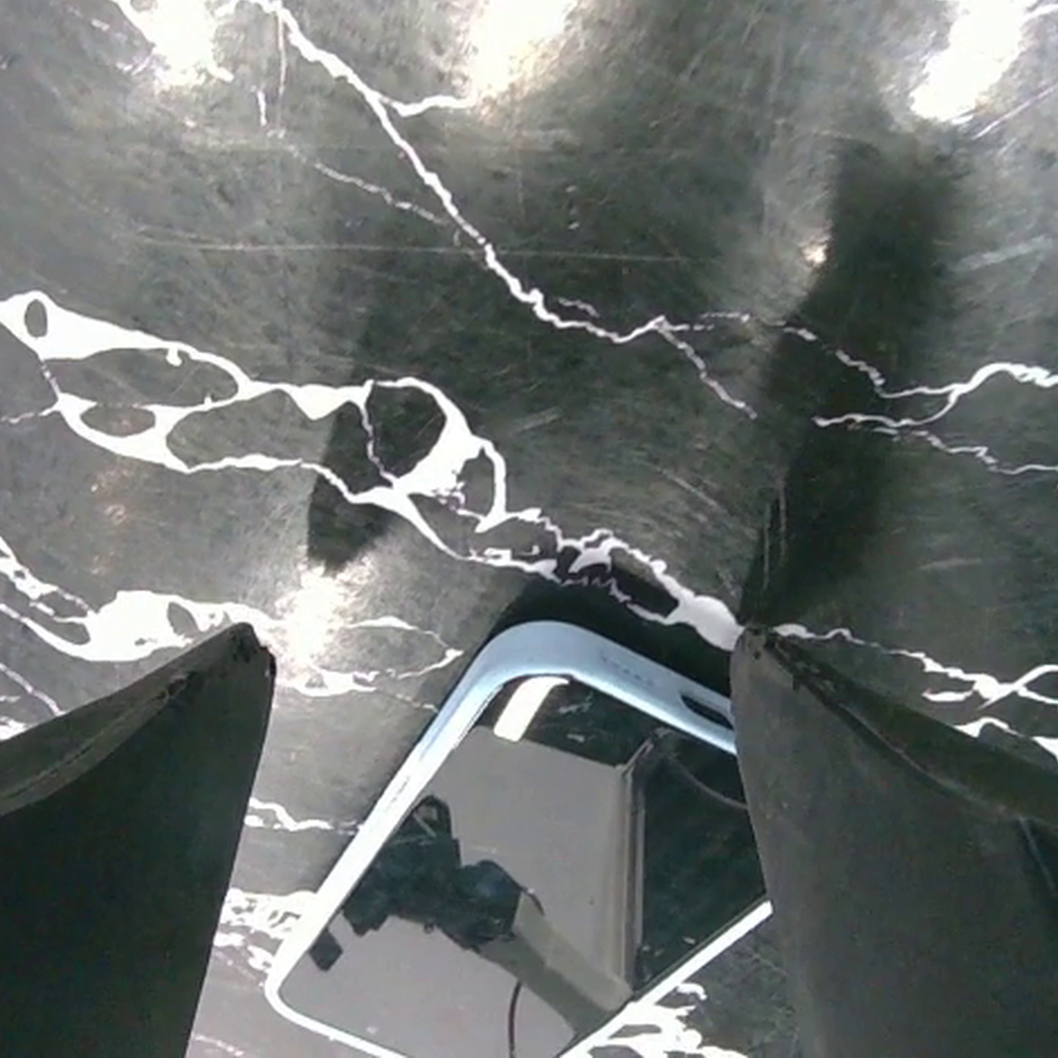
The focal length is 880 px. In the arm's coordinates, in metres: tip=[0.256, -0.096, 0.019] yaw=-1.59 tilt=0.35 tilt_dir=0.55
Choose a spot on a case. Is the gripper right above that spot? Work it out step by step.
Case: pixel (623, 654)
Going straight down, the gripper lands at: (497, 644)
Gap right in the image ≈ 0.021 m
Gap up in the image ≈ -0.001 m
Image right, in the arm's axes = (cos(yaw), sin(yaw)) = (cos(-1.59), sin(-1.59)) = (-0.019, -1.000)
Image up, in the arm's axes = (-sin(yaw), cos(yaw)) = (1.000, -0.019)
Move = gap right · image right + gap up · image up = 0.021 · (-0.019, -1.000) + (-0.001) · (1.000, -0.019) = (-0.001, -0.021) m
Goal = tip + move = (0.256, -0.096) + (-0.001, -0.021) = (0.255, -0.117) m
Length of the move = √((-0.001)² + (-0.021)²) = 0.021 m
Lined up (within 0.02 m)? 0.021 ≥ 0.02, so no
